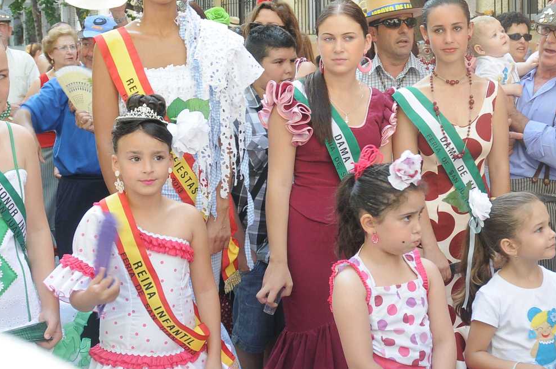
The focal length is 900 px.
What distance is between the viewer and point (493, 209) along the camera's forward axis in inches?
150

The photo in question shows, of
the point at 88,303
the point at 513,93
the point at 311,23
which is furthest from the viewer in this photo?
the point at 311,23

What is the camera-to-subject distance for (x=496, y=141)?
14.1 ft

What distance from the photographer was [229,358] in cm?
398

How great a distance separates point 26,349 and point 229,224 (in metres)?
3.97

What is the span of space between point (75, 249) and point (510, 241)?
5.76 feet

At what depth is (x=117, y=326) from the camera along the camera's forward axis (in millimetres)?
3736

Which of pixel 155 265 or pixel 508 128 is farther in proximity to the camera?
pixel 508 128

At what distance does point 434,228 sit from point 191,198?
1145mm

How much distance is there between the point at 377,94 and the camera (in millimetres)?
4357

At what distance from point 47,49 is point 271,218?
15.6ft

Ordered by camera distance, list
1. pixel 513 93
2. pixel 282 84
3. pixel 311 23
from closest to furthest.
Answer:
pixel 282 84 → pixel 513 93 → pixel 311 23

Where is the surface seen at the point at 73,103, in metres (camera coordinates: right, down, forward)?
(-1.24, -0.50, 5.68)

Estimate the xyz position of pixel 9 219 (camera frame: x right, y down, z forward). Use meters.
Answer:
(-1.05, 0.13, 3.72)

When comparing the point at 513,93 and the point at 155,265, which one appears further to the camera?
the point at 513,93

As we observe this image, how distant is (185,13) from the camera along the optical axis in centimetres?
446

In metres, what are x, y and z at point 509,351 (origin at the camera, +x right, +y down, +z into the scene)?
(0.93, 0.67, 3.61)

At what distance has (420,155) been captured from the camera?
395 cm

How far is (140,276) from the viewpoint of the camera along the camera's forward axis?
12.1ft

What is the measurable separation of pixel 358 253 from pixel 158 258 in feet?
2.64

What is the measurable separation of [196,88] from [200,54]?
0.56ft

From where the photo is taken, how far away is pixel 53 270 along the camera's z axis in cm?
369

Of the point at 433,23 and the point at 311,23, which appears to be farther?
the point at 311,23
